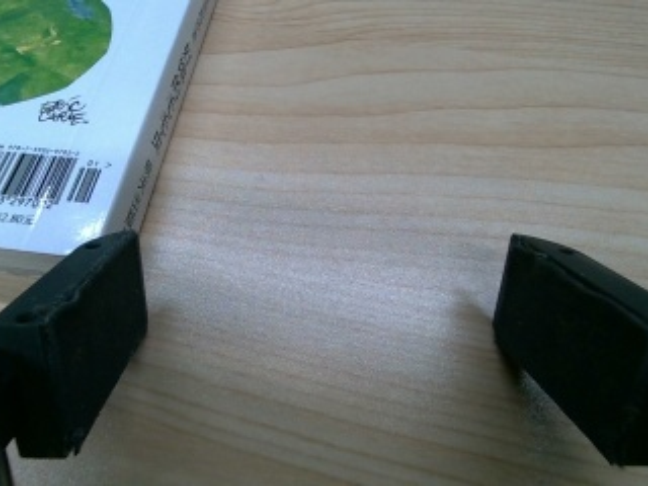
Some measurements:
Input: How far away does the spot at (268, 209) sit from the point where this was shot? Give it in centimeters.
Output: roughly 11.5 cm
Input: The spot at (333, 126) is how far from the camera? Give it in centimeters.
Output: roughly 12.9 cm
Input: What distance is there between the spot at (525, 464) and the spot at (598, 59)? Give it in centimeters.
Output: roughly 12.9 cm
